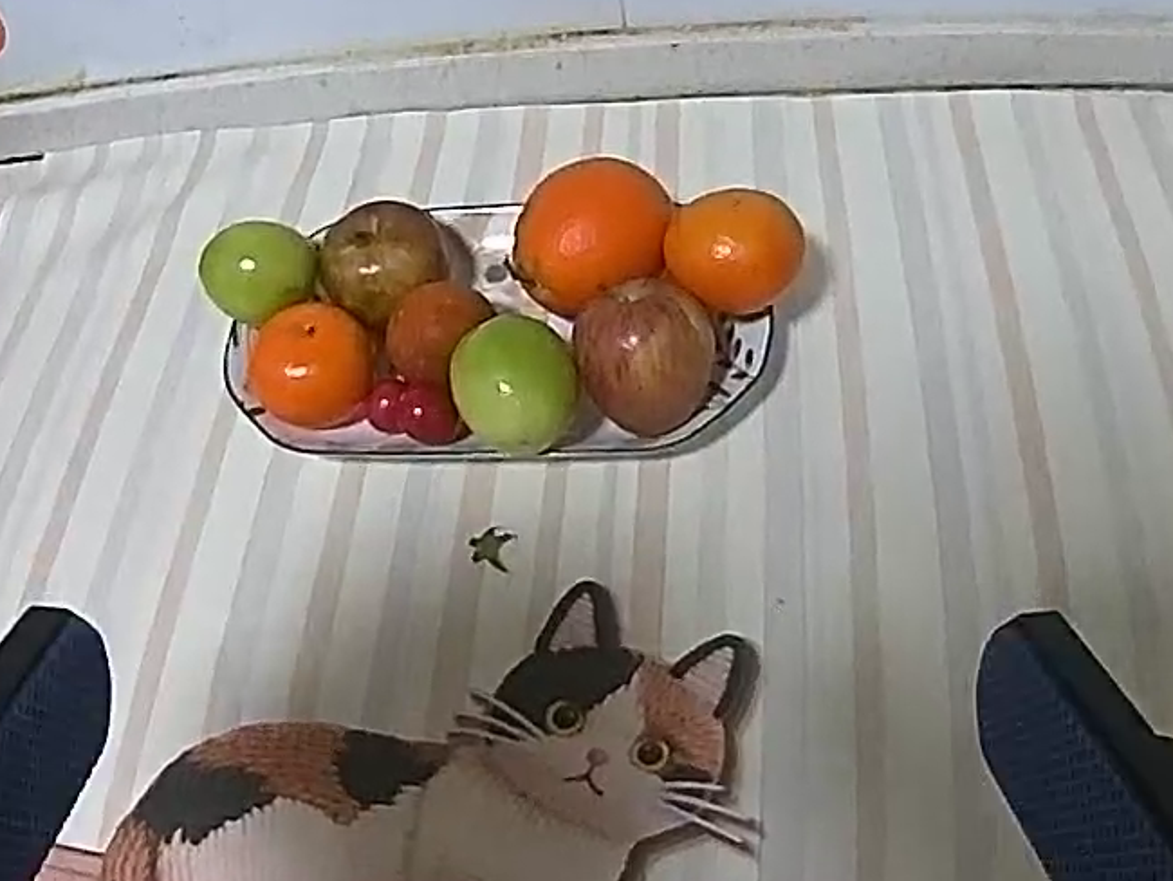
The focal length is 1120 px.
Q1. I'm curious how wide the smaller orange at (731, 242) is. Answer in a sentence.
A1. The breadth of the smaller orange at (731, 242) is about 0.064 m.

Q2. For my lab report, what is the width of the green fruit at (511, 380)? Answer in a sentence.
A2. The estimated width of the green fruit at (511, 380) is 0.055 m.

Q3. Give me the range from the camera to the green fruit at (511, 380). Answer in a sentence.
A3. Looking through the camera, the green fruit at (511, 380) is about 0.478 m away.

